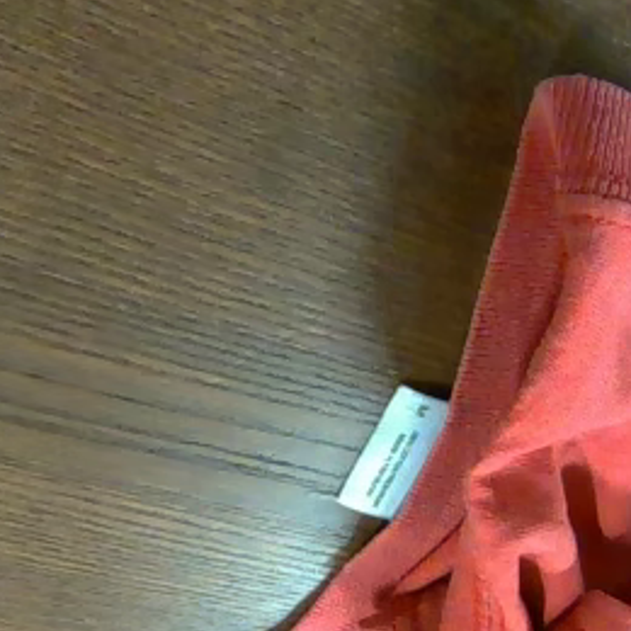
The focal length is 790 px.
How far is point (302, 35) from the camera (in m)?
0.142
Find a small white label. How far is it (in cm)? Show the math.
Position in the image: (389, 450)
Edge pixels: (363, 513), (426, 393)
Apparent span = √((426 − 363)² + (513 − 393)²) = 136 px
True span ≈ 3.4 cm
Depth = focal length × true span ÷ apparent span = 790 × 3.4 ÷ 136 = 19.8 cm
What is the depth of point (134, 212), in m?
0.151
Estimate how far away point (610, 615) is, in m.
0.171
